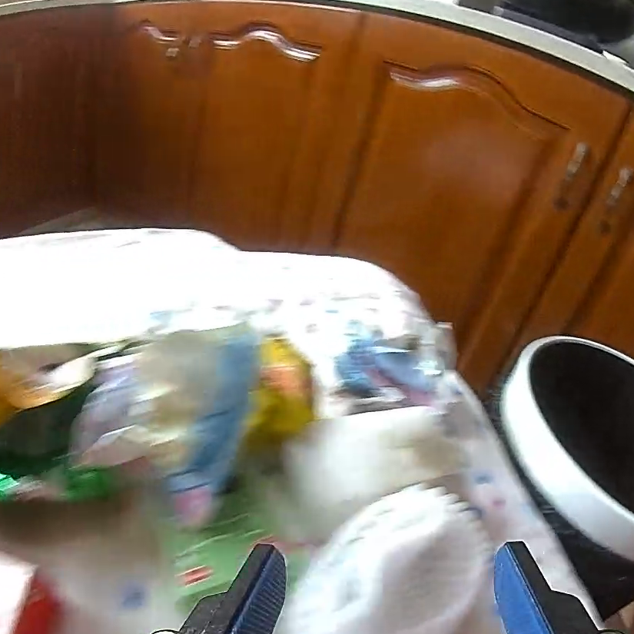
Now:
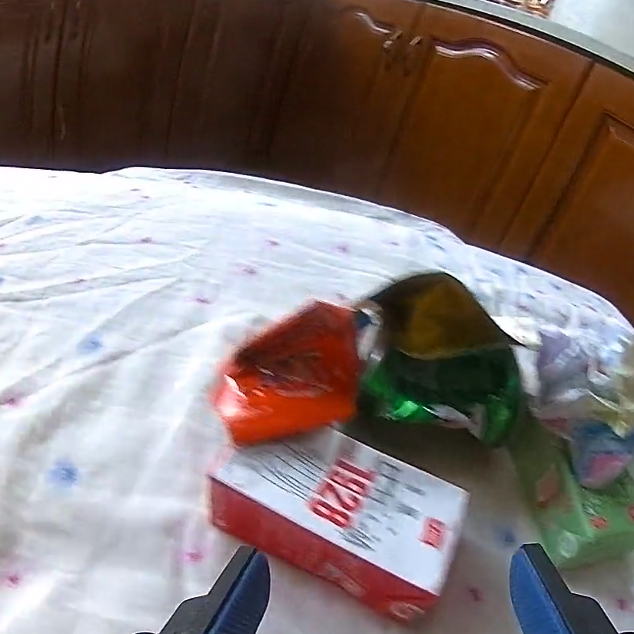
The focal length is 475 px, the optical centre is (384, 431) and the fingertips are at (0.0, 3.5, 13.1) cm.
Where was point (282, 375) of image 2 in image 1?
out of view
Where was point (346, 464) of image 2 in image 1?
out of view
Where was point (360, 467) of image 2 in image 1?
out of view
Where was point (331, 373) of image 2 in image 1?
out of view
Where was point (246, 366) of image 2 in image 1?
out of view
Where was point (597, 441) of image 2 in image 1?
[167, 480]
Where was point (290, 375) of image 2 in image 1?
out of view
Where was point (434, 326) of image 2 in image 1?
out of view
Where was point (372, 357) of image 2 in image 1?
out of view
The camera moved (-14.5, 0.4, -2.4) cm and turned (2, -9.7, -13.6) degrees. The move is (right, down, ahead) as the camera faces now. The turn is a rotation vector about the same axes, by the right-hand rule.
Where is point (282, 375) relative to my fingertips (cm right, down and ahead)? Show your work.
Match in image 1: out of view, so can't triangulate
Estimated depth ≈ 18.3 cm
Right of the camera = (x - centre x) · depth / focal length = (282 - 384) · 18.3 / 475 = -3.9 cm
Down from the camera = (y - centre y) · depth / focal length = (375 - 431) · 18.3 / 475 = -2.2 cm
Offset = (right, down, depth) - fingertips = (-3.9, -2.2, 18.3) - (0.0, 3.5, 13.1) = (-3.9, -5.7, 5.2) cm
Is that point where the fingertips would close? no
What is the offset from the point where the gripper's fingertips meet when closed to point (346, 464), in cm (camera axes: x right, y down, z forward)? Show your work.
Match in image 1: out of view, so can't triangulate
Estimated depth ≈ 17.0 cm
Right of the camera = (x - centre x) · depth / focal length = (346 - 384) · 17.0 / 475 = -1.4 cm
Down from the camera = (y - centre y) · depth / focal length = (464 - 431) · 17.0 / 475 = 1.2 cm
Offset = (right, down, depth) - fingertips = (-1.4, 1.2, 17.0) - (0.0, 3.5, 13.1) = (-1.4, -2.3, 3.9) cm
Is that point where the fingertips would close? no
